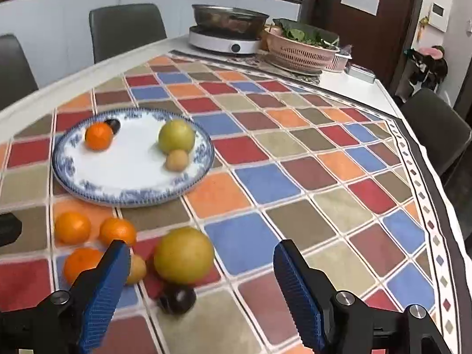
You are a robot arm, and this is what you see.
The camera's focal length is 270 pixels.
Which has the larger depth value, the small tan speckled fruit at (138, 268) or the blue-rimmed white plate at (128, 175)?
the blue-rimmed white plate
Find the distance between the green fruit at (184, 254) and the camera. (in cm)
20.5 centimeters
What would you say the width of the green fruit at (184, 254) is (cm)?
4.7 centimeters
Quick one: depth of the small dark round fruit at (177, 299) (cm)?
19.0 centimeters
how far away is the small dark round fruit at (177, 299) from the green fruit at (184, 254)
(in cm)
3.7 centimeters
